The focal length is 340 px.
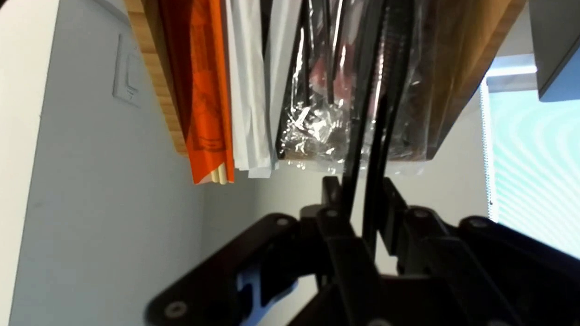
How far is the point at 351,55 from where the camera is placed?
0.19m

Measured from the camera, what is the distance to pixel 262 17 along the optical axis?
0.18 meters

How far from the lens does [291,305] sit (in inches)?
33.08

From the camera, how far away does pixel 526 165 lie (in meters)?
0.75

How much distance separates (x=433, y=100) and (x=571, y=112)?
2.585ft

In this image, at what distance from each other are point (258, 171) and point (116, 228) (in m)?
0.50

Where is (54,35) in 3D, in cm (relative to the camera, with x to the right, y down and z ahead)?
(-33.9, -18.4, 49.4)

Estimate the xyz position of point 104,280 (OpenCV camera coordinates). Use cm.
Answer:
(-31.9, 20.3, 59.0)

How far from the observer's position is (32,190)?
0.47 meters

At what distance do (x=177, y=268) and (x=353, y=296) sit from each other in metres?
0.82

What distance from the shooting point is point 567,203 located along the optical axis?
72.3 cm

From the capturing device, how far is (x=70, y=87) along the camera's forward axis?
1.713 ft

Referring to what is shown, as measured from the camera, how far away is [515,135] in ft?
2.52

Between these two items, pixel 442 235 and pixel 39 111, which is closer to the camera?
pixel 442 235

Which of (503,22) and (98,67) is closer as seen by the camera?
(503,22)

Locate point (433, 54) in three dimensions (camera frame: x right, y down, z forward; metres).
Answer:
(0.075, -0.057, 0.177)

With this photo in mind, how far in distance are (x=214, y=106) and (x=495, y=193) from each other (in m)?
0.76

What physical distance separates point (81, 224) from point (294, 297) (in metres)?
0.51

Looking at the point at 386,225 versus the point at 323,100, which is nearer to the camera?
the point at 386,225

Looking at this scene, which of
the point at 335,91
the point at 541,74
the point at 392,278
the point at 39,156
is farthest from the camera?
the point at 39,156

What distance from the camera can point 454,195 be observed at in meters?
0.79

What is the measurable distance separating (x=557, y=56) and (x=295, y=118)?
0.759 feet

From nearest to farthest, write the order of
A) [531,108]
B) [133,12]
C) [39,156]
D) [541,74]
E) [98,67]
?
1. [133,12]
2. [541,74]
3. [39,156]
4. [98,67]
5. [531,108]
